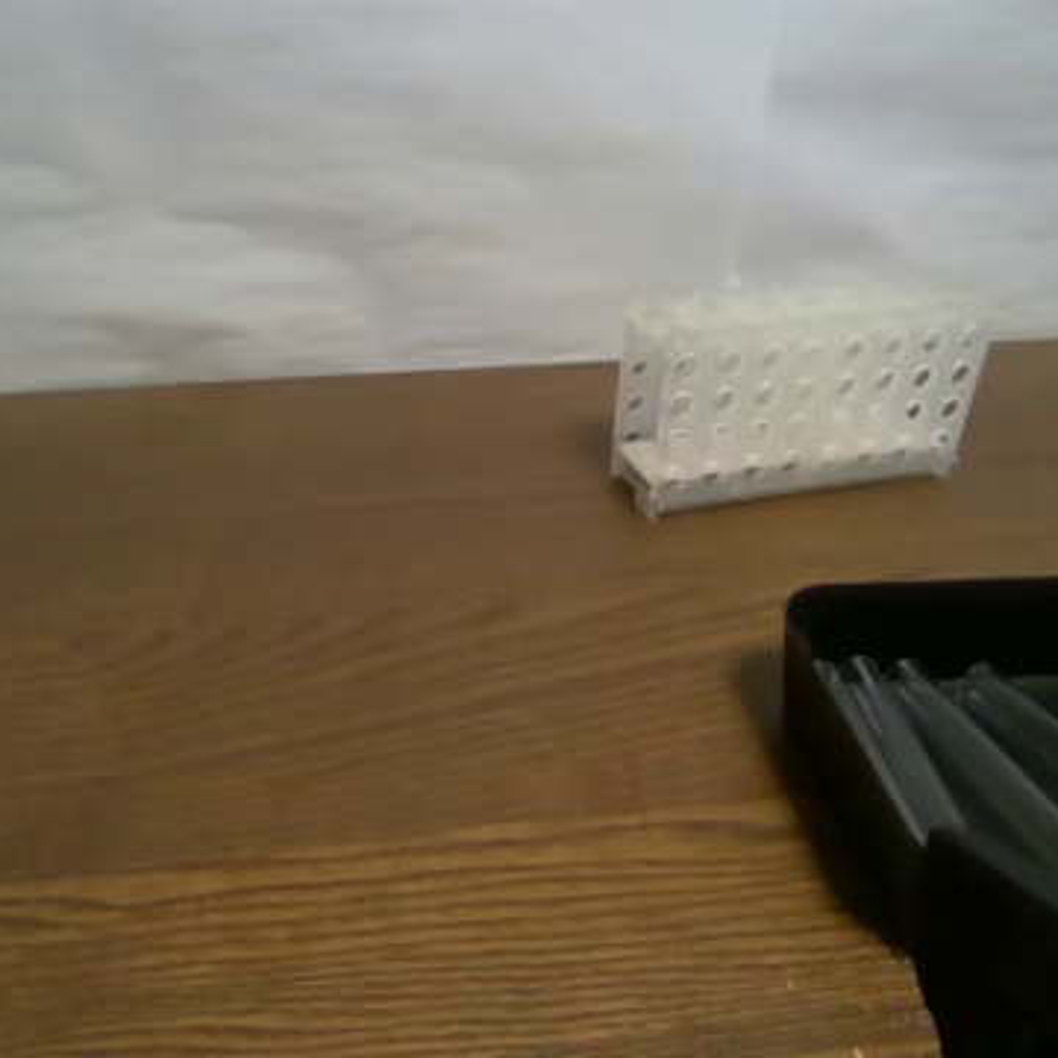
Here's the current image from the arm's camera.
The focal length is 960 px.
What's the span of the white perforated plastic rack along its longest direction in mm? 181
